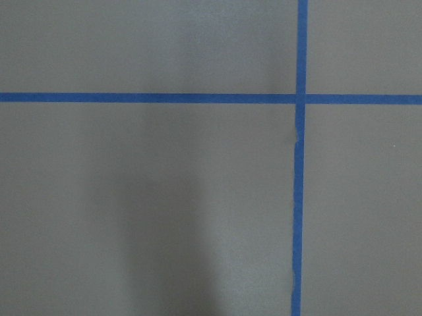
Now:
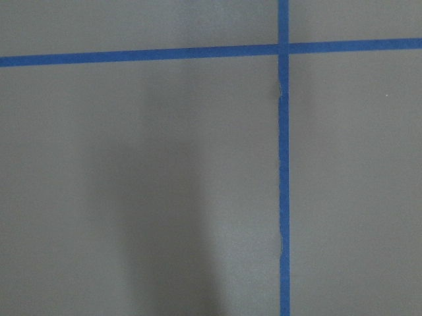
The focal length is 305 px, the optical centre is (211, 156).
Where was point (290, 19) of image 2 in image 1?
[307, 72]
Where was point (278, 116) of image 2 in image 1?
[294, 160]
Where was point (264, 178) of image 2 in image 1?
[278, 218]
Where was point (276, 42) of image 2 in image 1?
[293, 92]
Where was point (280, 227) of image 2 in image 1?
[292, 265]
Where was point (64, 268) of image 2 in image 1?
[80, 298]
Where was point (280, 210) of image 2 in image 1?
[292, 249]
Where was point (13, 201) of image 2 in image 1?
[35, 230]
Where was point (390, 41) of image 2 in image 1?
[398, 97]
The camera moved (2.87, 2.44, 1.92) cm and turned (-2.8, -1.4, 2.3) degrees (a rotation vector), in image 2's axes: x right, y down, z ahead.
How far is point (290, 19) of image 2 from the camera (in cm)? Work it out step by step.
Match in image 1: (307, 72)
Lens distortion: small
Without the rotation = (307, 72) rotated by (2.8, 1.4, -2.3) degrees = (313, 51)
Shift in y = 51 - 19 = 32 px
Pixels from centre = 51 - 156 = -105 px
Depth = (focal length × move down - pixels from centre × move ahead) / shift = (305 × 2.44 - (-105) × 1.92) / 32 = (744.2 - (-201.6)) / 32 = 945.8 / 32 = 29.6 cm
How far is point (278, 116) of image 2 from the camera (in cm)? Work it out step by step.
Match in image 1: (294, 160)
Lens distortion: small
Without the rotation = (294, 160) rotated by (2.8, 1.4, -2.3) degrees = (302, 142)
Shift in y = 142 - 116 = 26 px
Pixels from centre = 142 - 156 = -14 px
Depth = (focal length × move down - pixels from centre × move ahead) / shift = (305 × 2.44 - (-14) × 1.92) / 26 = (744.2 - (-26.88)) / 26 = 771.08 / 26 = 29.7 cm
